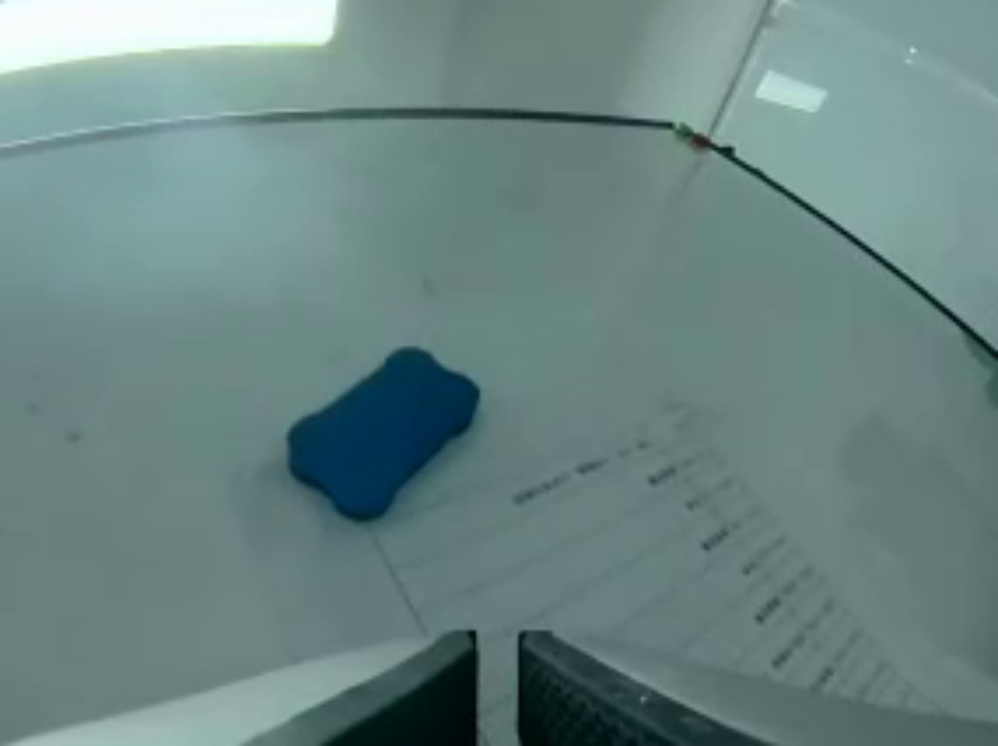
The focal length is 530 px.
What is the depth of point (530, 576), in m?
0.17
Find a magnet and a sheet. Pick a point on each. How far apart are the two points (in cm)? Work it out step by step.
Magnet: pixel (386, 436), depth ≈ 18.8 cm
Sheet: pixel (726, 541), depth ≈ 20.3 cm
Difference in the image plane ≈ 14.3 cm
Depth difference = 20.3 - 18.8 = 1.5 cm
Straight-line distance = √(difference in the image plane² + depth difference²) = √(14.3² + 1.5²) = 14.4 cm
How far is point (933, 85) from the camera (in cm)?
67.2
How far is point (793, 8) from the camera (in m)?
0.77
